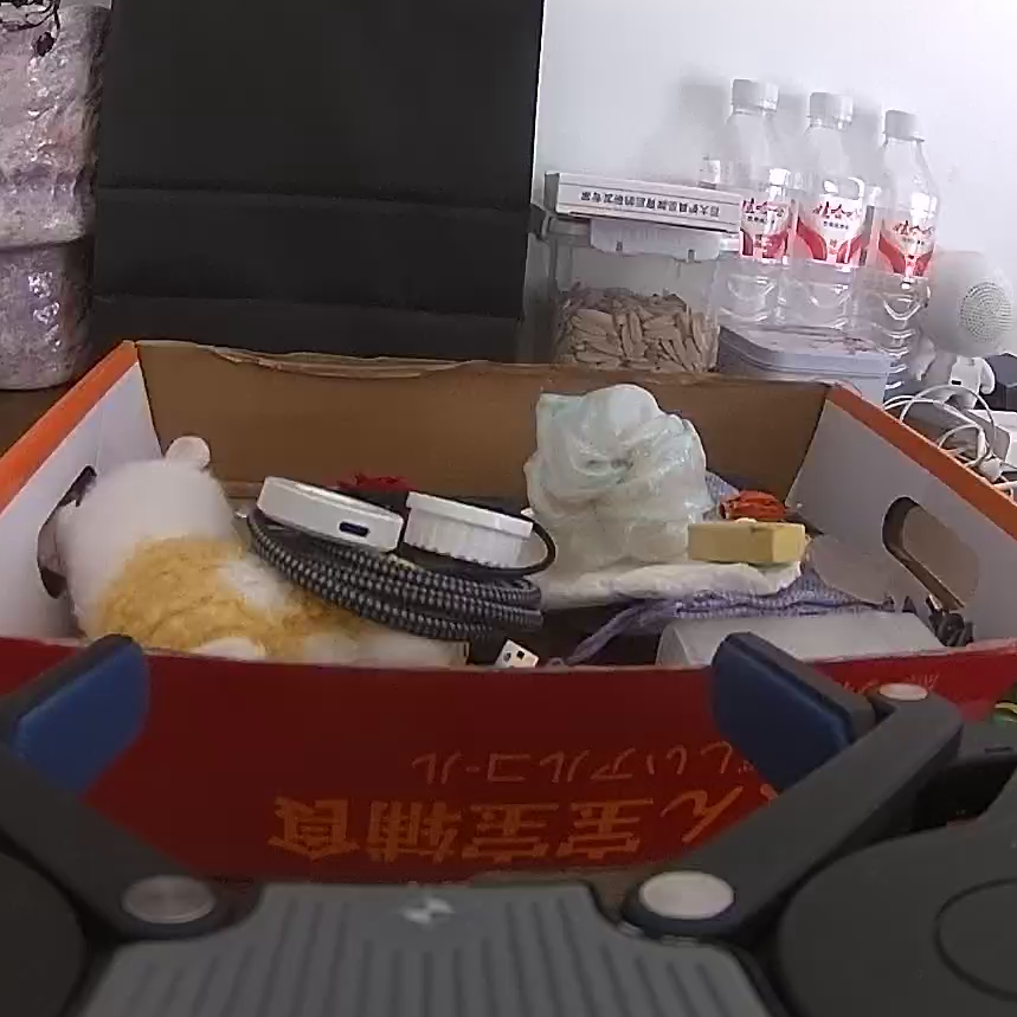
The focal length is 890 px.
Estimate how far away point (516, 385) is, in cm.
38.5
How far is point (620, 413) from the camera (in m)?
0.286
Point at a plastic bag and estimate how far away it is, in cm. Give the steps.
Pixel: (616, 469)
Edges: (528, 488), (704, 465)
Size in pixels = √((704 − 528)² + (488 − 465)²) = 177 px
Real size ≈ 6.0 cm
Depth = focal length × real size / size in pixels = 890 × 6.0 / 177 = 30.2 cm
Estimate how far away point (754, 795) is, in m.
0.186
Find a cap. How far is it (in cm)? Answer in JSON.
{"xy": [747, 95], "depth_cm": 55.3}
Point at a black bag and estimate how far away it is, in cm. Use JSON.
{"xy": [314, 169], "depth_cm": 48.7}
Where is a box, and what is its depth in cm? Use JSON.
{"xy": [255, 768], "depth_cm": 17.3}
